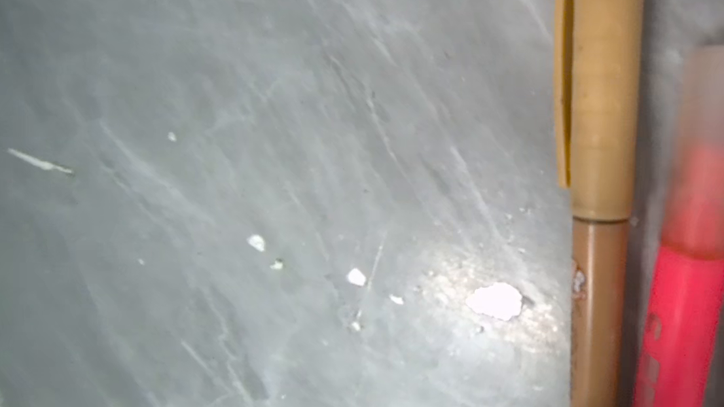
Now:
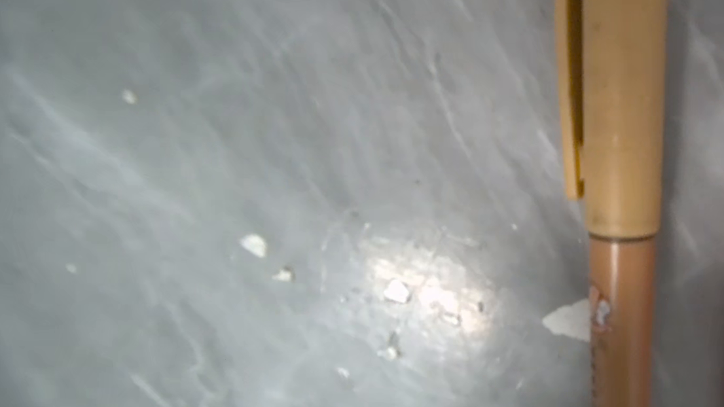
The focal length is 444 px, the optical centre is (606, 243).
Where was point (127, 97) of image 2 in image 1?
[171, 137]
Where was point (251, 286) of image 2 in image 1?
[256, 274]
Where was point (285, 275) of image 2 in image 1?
[278, 265]
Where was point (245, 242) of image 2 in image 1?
[251, 240]
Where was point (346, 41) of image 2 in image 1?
[310, 87]
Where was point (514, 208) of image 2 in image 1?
[438, 209]
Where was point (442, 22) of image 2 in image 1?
[374, 68]
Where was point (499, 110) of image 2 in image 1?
[420, 133]
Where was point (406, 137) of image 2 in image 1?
[355, 157]
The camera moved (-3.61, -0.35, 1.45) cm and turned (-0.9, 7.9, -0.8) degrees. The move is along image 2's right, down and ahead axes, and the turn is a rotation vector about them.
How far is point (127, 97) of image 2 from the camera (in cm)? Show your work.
In image 1: (171, 137)
Lens distortion: small, but non-square pixels can throw off triangulation
Estimated depth ≈ 7.8 cm
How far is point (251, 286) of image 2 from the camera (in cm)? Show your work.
In image 1: (256, 274)
Lens distortion: small
Without the rotation = (256, 274) rotated by (0.9, -7.9, 0.8) degrees = (144, 265)
Disparity in x = 144 - 251 = -107 px
Pixels from centre = 144 - 606 = -462 px
Depth = (focal length × move right - pixels from centre × move ahead) / disparity = (444 × (-3.61) - (-462) × 1.45) / (-107) = (-1602.84 - (-669.9)) / (-107) = -932.94 / (-107) = 8.7 cm
